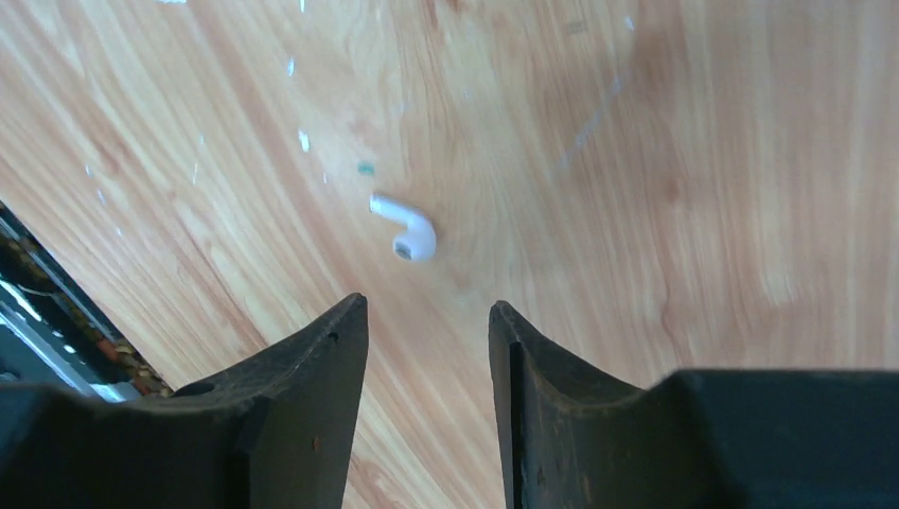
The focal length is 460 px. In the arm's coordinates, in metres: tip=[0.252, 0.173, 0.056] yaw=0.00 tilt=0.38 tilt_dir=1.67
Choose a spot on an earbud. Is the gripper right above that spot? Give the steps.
Earbud: pixel (417, 241)
Going straight down, the gripper lands at: (436, 243)
Error right in the image ≈ -0.008 m
Error up in the image ≈ 0.001 m
Image right, in the arm's axes = (cos(yaw), sin(yaw)) = (cos(0.00), sin(0.00)) = (1.000, 0.000)
Image up, in the arm's axes = (-sin(yaw), cos(yaw)) = (0.000, 1.000)
Move = error right × image right + error up × image up = -0.008 × (1.000, 0.000) + 0.001 × (0.000, 1.000) = (-0.008, 0.001) m
New position = tip + move = (0.252, 0.173) + (-0.008, 0.001) = (0.244, 0.174) m
Length of the move = √((-0.008)² + 0.001²) = 0.008 m
Lined up (within 0.02 m)? 0.008 < 0.02, so yes
